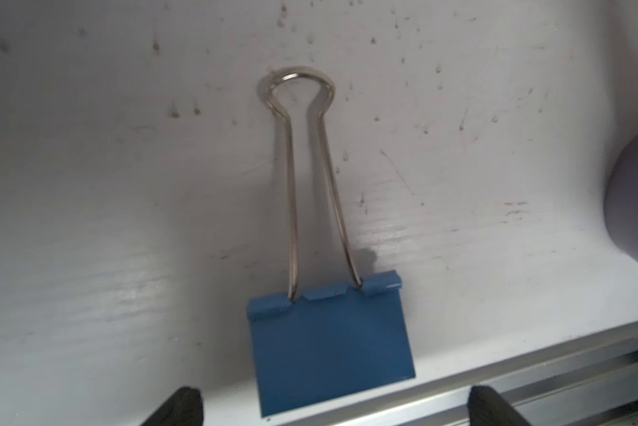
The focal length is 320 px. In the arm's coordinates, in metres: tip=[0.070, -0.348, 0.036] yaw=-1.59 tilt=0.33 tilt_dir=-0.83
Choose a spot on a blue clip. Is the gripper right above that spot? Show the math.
Blue clip: pixel (330, 349)
Where the gripper would land: (330, 380)
Offset right in the picture: about 0.001 m
Offset up in the picture: about 0.008 m
Picture right, in the arm's axes = (cos(yaw), sin(yaw)) = (cos(-1.59), sin(-1.59)) = (-0.019, -1.000)
Picture up, in the arm's axes = (-sin(yaw), cos(yaw)) = (1.000, -0.019)
Move = offset right * picture right + offset up * picture up = 0.001 * (-0.019, -1.000) + 0.008 * (1.000, -0.019) = (0.008, -0.001) m
Goal = tip + move = (0.070, -0.348) + (0.008, -0.001) = (0.078, -0.349) m
Distance to move = sqrt(0.008^2 + (-0.001)^2) = 0.008 m
Lined up (within 0.02 m)? 0.008 < 0.02, so yes
